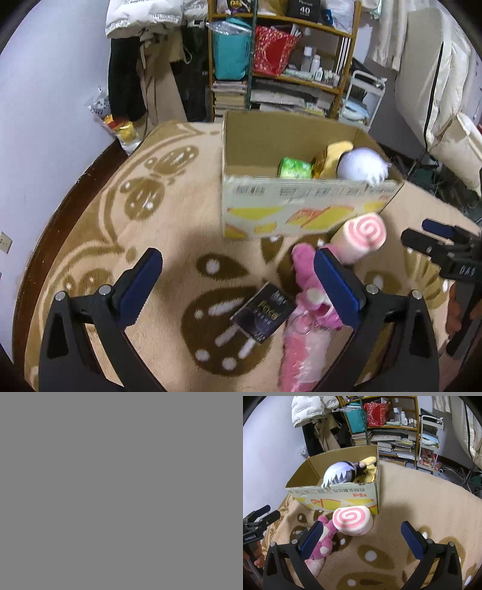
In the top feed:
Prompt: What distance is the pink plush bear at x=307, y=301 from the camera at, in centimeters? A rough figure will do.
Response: 15

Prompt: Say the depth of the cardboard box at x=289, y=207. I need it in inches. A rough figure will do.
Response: 8

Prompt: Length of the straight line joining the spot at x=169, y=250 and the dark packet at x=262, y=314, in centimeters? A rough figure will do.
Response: 14

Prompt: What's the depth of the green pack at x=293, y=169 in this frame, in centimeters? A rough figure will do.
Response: 29

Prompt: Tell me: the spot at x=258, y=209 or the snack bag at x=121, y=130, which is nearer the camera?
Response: spot at x=258, y=209

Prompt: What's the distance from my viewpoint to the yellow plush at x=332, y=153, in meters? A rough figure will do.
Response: 0.28

